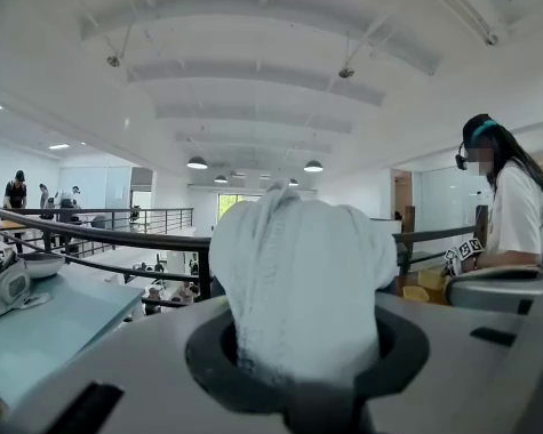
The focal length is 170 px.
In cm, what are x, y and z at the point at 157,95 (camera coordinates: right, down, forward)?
(-304.8, -292.5, 344.6)

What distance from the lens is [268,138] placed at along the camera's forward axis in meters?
5.43

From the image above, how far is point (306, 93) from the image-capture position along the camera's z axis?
3336mm

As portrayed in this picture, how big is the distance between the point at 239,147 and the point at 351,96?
14.099ft

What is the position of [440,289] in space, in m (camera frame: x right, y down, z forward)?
(0.974, 0.481, 0.704)

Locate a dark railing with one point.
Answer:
(111, 228)

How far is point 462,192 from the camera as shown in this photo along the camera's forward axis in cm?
275.8

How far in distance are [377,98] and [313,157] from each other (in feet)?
11.92

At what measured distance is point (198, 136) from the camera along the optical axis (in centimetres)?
531.3

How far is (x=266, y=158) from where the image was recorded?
6.87 meters

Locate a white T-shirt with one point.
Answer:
[514, 211]

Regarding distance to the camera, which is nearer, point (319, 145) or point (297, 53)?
point (297, 53)

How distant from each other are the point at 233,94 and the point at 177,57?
153.9 cm

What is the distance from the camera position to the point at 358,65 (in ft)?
7.22

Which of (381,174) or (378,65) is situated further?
(381,174)

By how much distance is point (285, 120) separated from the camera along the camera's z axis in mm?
4507

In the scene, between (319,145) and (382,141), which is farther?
(319,145)

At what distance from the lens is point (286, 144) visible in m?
5.58

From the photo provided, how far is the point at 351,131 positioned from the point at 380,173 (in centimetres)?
169.8
